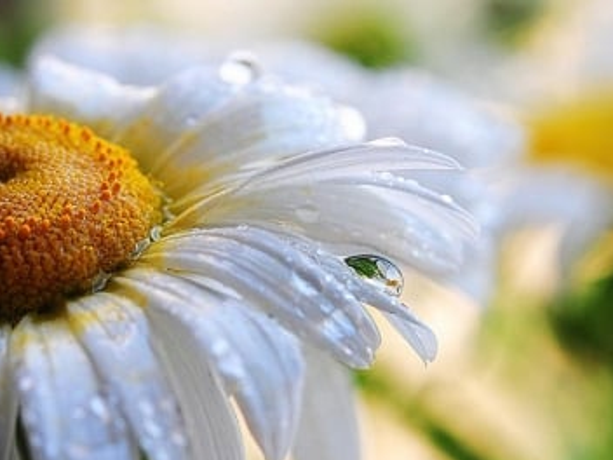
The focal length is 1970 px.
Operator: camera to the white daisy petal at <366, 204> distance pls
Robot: 15.6 cm
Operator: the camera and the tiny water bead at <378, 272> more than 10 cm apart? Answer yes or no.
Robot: yes
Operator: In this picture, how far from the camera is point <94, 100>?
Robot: 18.6 cm
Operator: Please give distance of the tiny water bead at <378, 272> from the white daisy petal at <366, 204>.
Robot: 0.6 cm
